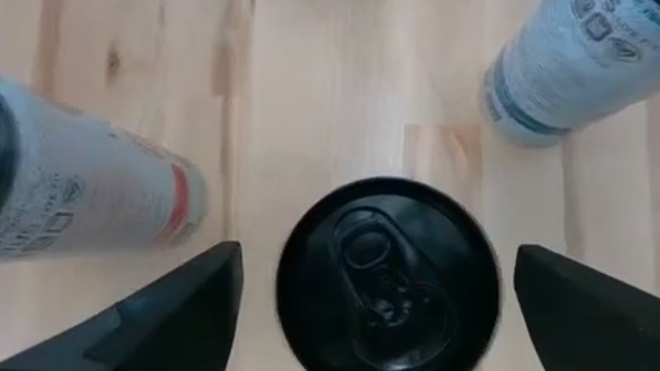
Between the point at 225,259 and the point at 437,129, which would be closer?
the point at 225,259

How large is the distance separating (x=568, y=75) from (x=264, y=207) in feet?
0.550

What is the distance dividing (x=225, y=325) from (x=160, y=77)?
22.9 centimetres

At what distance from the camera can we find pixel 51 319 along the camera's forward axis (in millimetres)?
280

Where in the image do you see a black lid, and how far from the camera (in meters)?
(388, 290), 0.113 meters

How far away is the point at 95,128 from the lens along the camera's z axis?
17.3cm

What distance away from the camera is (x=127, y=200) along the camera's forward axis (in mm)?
187

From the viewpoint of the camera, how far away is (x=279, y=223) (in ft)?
0.909

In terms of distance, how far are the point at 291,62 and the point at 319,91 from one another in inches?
0.93

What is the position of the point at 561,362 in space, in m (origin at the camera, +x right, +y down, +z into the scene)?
(0.042, 0.032, 0.089)

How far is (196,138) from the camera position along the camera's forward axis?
28.5 centimetres

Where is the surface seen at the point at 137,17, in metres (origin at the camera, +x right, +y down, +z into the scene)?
(-0.115, -0.100, 0.294)

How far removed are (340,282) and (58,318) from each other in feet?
0.762

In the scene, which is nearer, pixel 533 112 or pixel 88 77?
pixel 533 112

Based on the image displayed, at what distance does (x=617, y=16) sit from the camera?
13.6cm

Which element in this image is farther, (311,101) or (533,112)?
(311,101)

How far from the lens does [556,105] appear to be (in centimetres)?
20.2

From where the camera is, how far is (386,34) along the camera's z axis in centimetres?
28.4
